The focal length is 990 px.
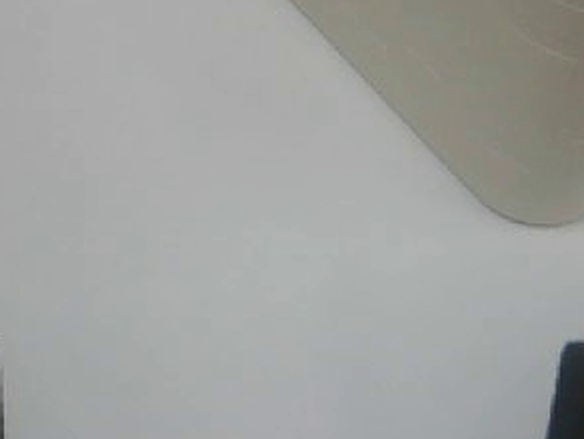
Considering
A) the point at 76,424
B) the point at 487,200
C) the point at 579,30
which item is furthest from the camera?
the point at 487,200

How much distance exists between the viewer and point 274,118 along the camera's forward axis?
0.460 m

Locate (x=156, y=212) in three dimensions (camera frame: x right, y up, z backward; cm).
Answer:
(-5.8, 0.3, -42.9)

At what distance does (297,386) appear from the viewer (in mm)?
384

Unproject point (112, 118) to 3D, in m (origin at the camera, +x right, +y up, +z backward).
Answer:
(-0.083, 0.047, -0.458)

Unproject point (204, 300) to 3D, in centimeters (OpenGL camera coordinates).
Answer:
(-3.5, -3.2, -40.5)

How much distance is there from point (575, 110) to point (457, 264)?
3.49 inches

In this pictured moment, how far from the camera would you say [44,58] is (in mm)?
479

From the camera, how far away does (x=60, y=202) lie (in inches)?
16.97

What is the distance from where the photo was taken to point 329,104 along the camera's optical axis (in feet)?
1.529

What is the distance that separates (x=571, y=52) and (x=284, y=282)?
5.82 inches

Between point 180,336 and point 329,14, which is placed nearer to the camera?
point 180,336

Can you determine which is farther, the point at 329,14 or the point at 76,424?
the point at 329,14

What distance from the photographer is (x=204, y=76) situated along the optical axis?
47.5 centimetres

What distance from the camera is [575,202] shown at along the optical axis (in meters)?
0.413

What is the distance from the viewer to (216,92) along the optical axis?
46.9 cm

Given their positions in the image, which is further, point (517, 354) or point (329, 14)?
point (329, 14)

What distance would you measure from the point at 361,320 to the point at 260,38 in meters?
0.163

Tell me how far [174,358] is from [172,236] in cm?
5.7

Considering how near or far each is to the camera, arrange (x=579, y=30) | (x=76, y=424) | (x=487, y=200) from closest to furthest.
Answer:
(x=579, y=30)
(x=76, y=424)
(x=487, y=200)

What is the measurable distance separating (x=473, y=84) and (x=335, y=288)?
0.323 ft

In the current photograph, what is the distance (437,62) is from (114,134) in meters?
0.151

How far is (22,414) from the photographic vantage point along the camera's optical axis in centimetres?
37.6
